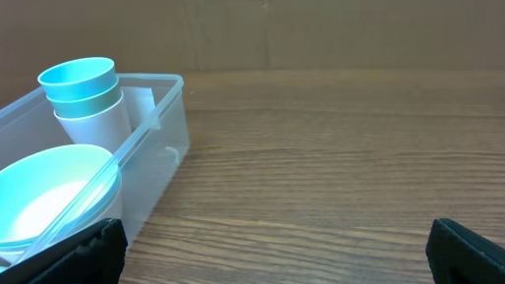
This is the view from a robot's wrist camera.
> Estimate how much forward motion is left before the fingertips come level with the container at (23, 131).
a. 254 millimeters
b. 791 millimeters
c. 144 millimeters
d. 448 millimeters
a
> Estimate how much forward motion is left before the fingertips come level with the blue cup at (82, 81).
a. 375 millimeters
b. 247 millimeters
b
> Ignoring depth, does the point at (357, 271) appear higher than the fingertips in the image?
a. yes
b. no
b
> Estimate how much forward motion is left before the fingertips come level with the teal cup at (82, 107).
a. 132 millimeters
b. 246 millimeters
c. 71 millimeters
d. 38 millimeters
b
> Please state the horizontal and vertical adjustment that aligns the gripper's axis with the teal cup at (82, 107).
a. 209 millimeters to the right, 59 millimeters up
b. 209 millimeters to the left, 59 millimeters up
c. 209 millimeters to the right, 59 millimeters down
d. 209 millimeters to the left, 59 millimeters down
d
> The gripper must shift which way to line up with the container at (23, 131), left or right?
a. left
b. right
a
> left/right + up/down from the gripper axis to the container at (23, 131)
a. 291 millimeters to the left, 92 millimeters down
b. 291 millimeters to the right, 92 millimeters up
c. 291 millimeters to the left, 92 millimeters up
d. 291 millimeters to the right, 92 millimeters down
a
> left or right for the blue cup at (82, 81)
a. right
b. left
b
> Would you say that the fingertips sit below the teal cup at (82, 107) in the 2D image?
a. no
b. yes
b
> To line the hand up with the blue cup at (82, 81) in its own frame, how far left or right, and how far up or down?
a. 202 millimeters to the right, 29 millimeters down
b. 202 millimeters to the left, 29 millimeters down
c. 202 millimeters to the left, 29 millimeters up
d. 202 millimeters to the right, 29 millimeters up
b
